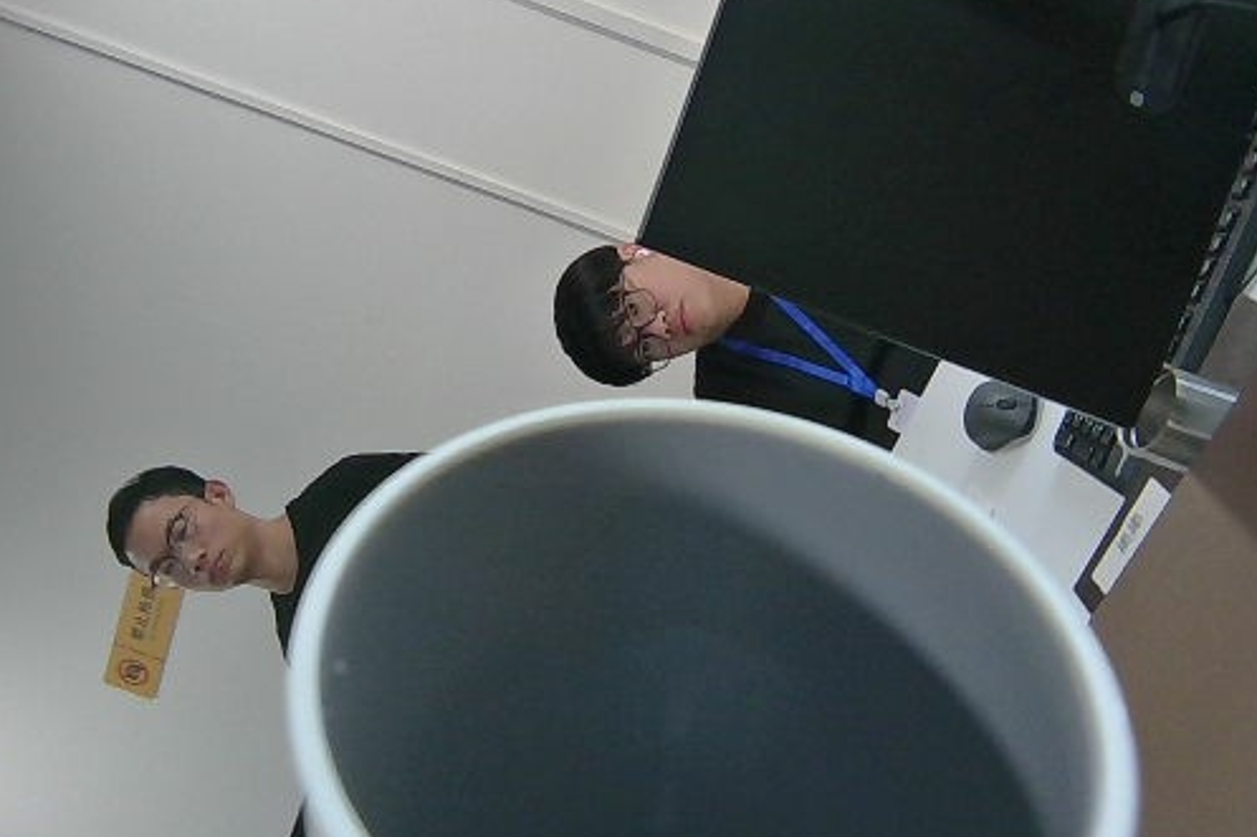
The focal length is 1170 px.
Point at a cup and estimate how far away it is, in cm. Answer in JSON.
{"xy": [676, 684], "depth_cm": 15.9}
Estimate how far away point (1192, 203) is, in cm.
67.9
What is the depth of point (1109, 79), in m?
0.671
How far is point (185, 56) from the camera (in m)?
2.622
